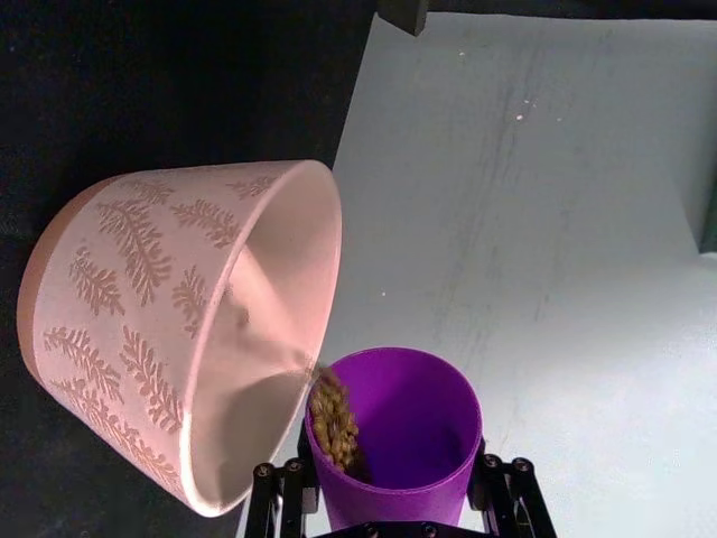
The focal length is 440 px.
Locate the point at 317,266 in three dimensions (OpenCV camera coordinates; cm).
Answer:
(-2.1, -0.2, 22.7)

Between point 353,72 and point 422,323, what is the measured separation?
0.409 metres

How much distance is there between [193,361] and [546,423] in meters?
0.674

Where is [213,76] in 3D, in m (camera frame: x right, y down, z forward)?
(-0.072, -0.096, 0.219)

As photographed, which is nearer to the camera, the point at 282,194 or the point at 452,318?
the point at 282,194

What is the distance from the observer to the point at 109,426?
13.2 cm

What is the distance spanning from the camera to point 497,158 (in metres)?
0.702

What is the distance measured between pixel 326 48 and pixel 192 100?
0.573 feet

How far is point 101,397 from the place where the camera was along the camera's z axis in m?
0.128

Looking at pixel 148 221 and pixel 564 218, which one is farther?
pixel 564 218

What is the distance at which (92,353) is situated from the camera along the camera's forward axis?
0.416 ft

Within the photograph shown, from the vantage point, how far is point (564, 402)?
2.166 ft

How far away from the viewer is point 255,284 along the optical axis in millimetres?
232

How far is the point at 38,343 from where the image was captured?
5.53 inches

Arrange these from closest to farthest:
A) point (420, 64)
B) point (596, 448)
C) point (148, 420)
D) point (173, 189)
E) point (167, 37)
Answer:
point (148, 420) → point (173, 189) → point (167, 37) → point (596, 448) → point (420, 64)

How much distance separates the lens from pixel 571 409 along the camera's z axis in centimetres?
65.8

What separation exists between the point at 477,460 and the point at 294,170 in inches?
4.33

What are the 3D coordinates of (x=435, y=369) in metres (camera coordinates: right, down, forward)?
(0.027, 0.034, 0.152)

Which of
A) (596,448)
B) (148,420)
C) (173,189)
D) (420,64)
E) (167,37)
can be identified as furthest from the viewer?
(420,64)

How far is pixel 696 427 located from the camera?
62.9 centimetres

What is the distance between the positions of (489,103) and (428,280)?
0.304 meters

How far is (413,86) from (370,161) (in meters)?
0.145

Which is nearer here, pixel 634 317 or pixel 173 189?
pixel 173 189
